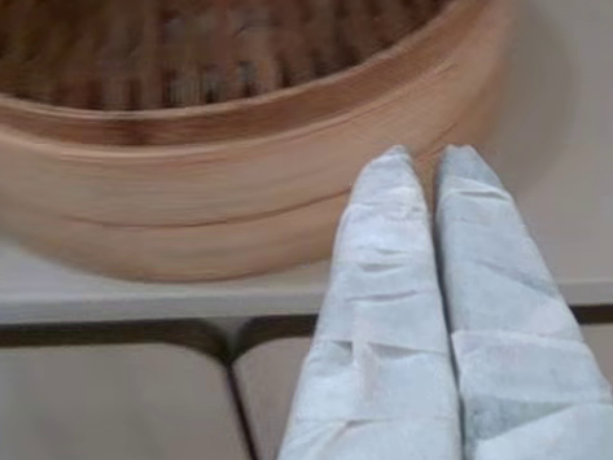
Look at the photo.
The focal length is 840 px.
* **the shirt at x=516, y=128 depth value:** can't see any shirt
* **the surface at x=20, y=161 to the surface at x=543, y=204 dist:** 22.5 cm
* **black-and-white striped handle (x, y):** not in frame
